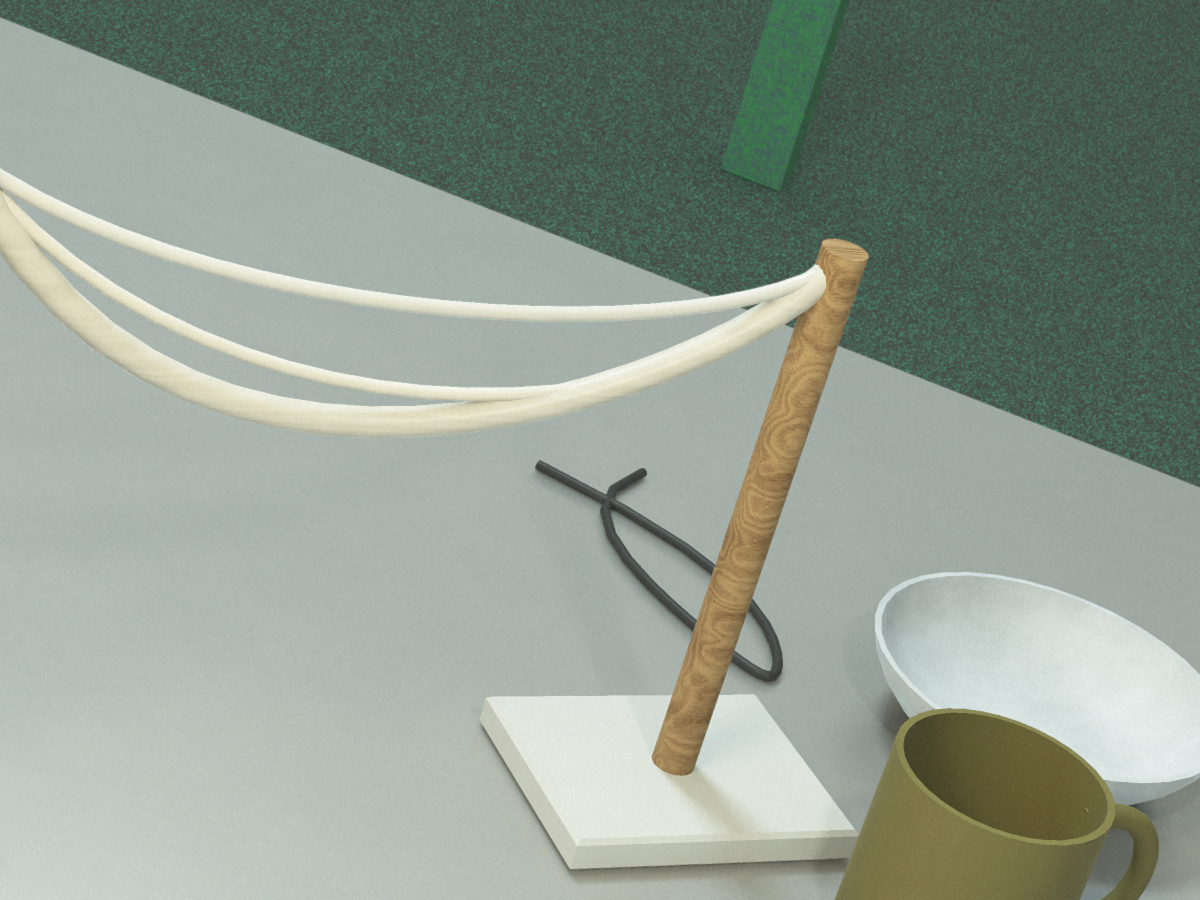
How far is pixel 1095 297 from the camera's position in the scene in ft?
13.221

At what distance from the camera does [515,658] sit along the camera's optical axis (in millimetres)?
1234

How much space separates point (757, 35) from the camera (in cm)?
468.1

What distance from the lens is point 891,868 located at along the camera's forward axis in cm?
106.9

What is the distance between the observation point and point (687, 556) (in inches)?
53.51

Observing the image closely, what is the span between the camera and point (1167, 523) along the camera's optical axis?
1540 mm

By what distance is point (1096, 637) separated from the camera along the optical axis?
1.334 metres

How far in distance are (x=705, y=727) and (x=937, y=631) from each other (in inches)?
8.03

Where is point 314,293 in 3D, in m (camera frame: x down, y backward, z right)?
(-0.054, -0.978, -0.098)

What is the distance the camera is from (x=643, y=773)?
1.153 meters

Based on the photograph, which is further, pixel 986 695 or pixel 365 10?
pixel 365 10

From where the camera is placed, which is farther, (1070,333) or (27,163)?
(1070,333)

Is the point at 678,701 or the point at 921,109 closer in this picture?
the point at 678,701

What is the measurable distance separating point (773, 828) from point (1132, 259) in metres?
3.182

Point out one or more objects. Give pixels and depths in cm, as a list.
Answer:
- bowl [1046, 673]: 132.9 cm

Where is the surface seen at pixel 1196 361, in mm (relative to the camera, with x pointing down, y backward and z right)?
(-122, -3916, 822)

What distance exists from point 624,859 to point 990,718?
154 millimetres

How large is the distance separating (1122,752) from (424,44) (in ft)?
10.002
